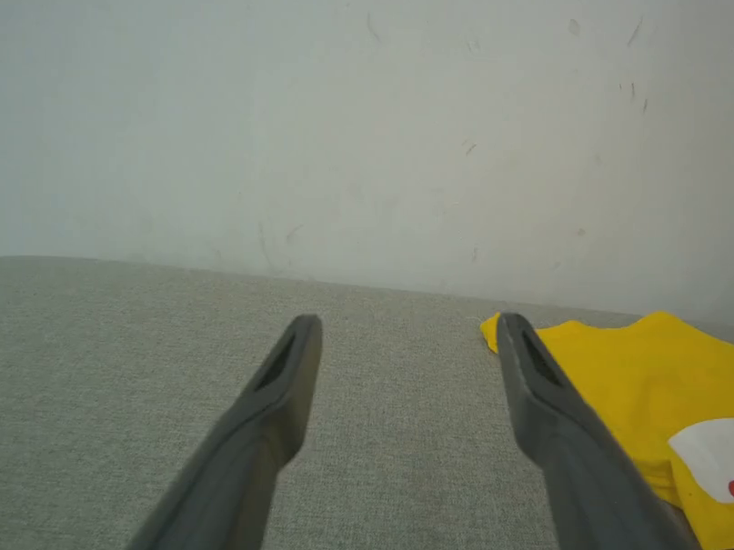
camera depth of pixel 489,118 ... 478 mm.
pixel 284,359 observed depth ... 97 mm.
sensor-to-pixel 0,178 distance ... 577 mm.
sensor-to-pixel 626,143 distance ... 471 mm.
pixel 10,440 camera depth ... 252 mm.
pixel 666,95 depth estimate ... 442 mm.
